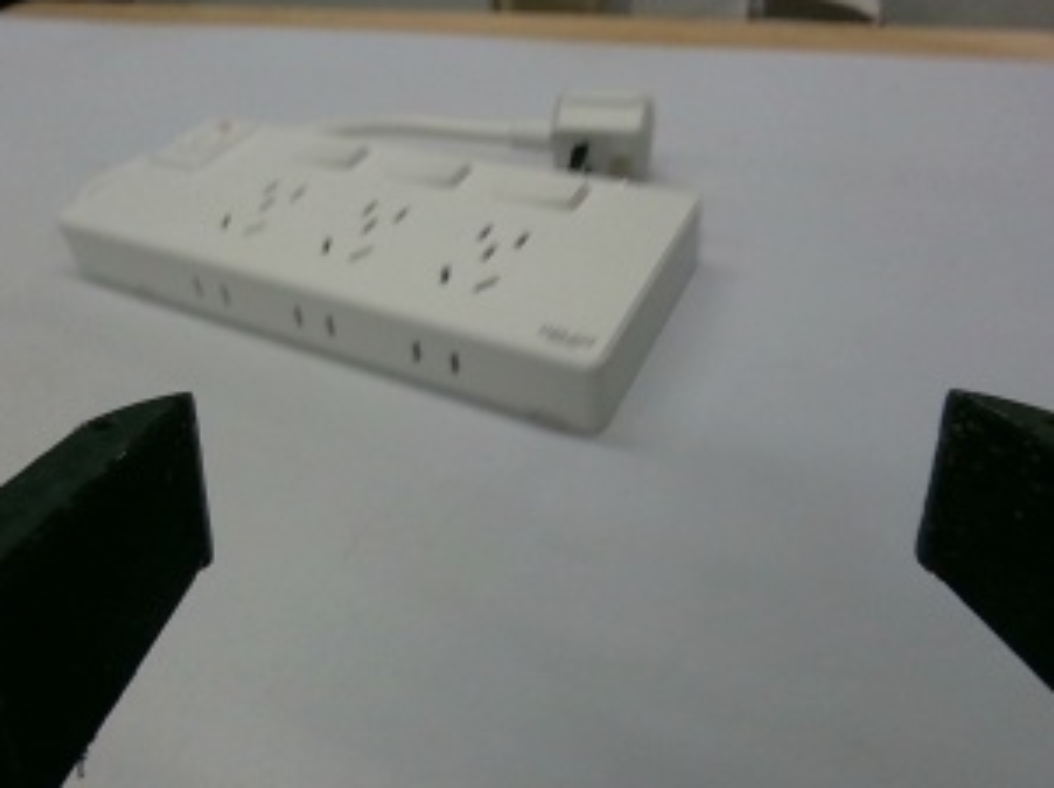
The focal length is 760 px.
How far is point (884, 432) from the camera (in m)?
0.192
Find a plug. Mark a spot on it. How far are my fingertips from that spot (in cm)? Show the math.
Where the fingertips would meet: at (552, 411), depth ~ 11.2 cm
Plug: at (604, 120), depth ~ 26.6 cm
Ahead = object depth - fingertip depth = 26.6 - 11.2 = 15.4 cm
Right of the fingertips ~ 3.0 cm
Down from the fingertips ~ -9.3 cm
Total distance = sqrt(ahead**2 + right**2 + down**2) = sqrt(15.4**2 + 3.0**2 + (-9.3)**2) = 18.2 cm
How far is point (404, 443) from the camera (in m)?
0.207
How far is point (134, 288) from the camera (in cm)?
27.2
